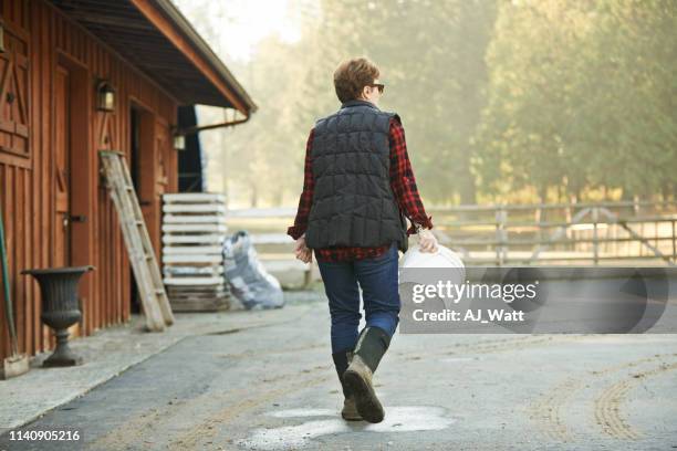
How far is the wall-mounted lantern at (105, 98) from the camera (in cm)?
2484.4
